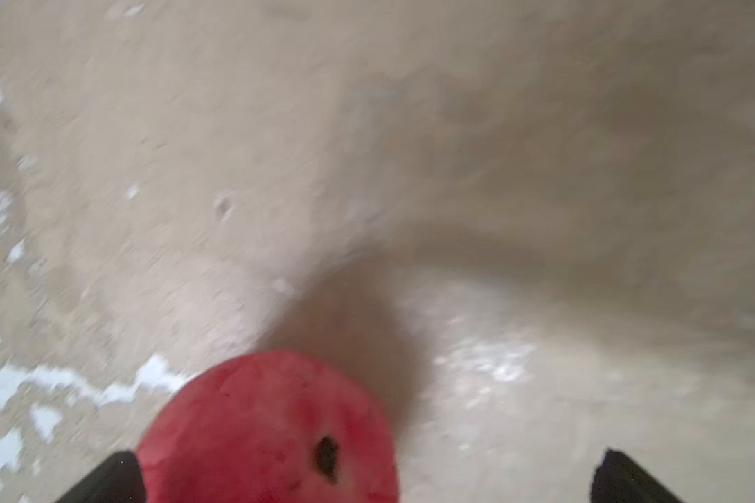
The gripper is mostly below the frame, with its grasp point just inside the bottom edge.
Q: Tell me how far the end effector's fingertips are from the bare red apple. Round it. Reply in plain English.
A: Distance from the fingertips to the bare red apple: 3 centimeters.
